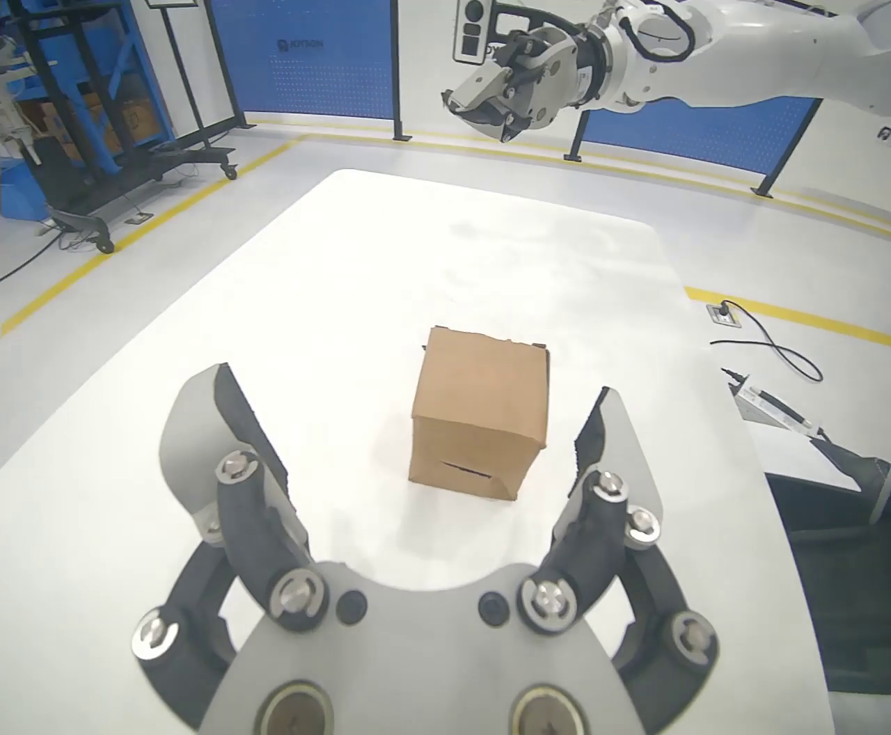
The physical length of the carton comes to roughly 10.8 cm.
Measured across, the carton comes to 7.4 cm.
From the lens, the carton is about 18.5 cm away.
